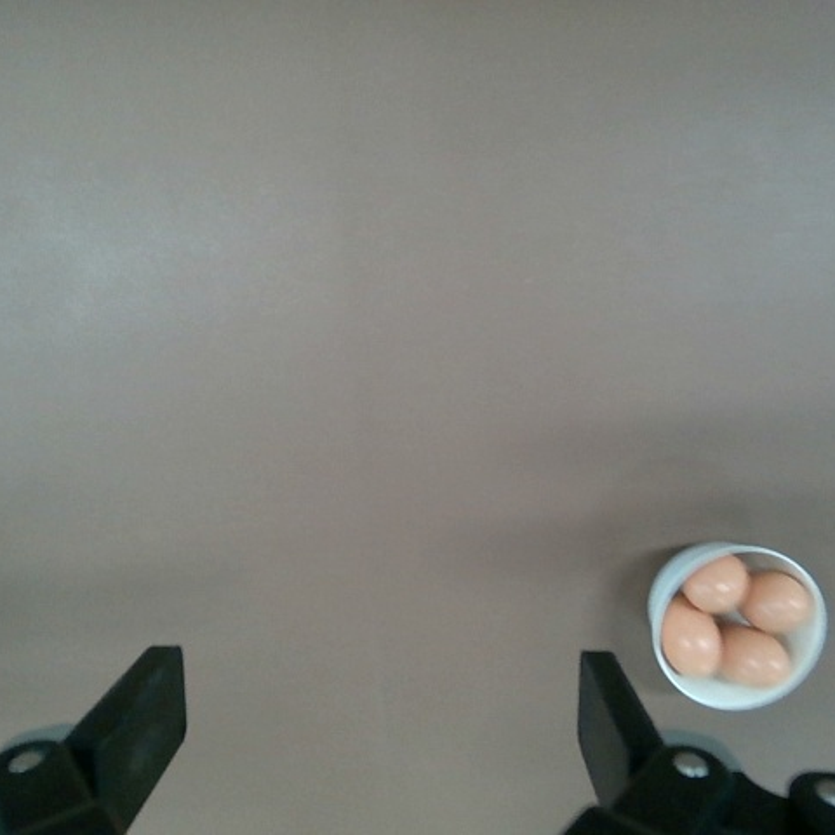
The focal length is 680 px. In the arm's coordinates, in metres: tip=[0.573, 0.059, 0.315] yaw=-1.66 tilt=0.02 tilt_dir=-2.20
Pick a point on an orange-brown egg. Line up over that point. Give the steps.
Orange-brown egg: at (689, 634)
Where the gripper would land: (405, 448)
Gap right in the image ≈ 0.192 m
Gap up in the image ≈ -0.126 m
Image right, in the arm's axes = (cos(yaw), sin(yaw)) = (cos(-1.66), sin(-1.66)) = (-0.089, -0.996)
Image up, in the arm's axes = (-sin(yaw), cos(yaw)) = (0.996, -0.089)
Move = gap right · image right + gap up · image up = 0.192 · (-0.089, -0.996) + (-0.126) · (0.996, -0.089) = (-0.143, -0.180) m
Goal = tip + move = (0.573, 0.059) + (-0.143, -0.180) = (0.430, -0.121) m
Distance to move = √((-0.143)² + (-0.180)²) = 0.230 m
Already lined up (within 0.02 m)? 0.230 ≥ 0.02, so no
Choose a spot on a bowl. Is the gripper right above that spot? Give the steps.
Bowl: at (804, 642)
Where the gripper would land: (405, 448)
Gap right in the image ≈ 0.277 m
Gap up in the image ≈ -0.138 m
Image right, in the arm's axes = (cos(yaw), sin(yaw)) = (cos(-1.66), sin(-1.66)) = (-0.089, -0.996)
Image up, in the arm's axes = (-sin(yaw), cos(yaw)) = (0.996, -0.089)
Move = gap right · image right + gap up · image up = 0.277 · (-0.089, -0.996) + (-0.138) · (0.996, -0.089) = (-0.162, -0.264) m
Goal = tip + move = (0.573, 0.059) + (-0.162, -0.264) = (0.411, -0.205) m
Distance to move = √((-0.162)² + (-0.264)²) = 0.310 m
Lined up (within 0.02 m)? 0.310 ≥ 0.02, so no
